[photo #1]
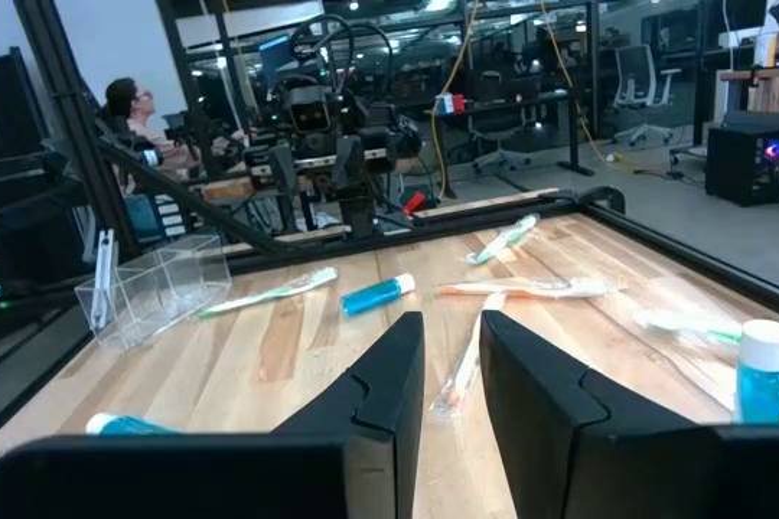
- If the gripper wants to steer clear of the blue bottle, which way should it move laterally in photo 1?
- Left.
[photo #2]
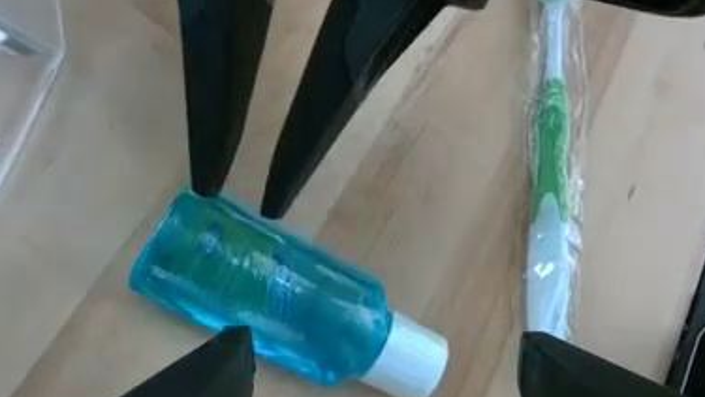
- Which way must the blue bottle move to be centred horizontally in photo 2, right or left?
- Right.
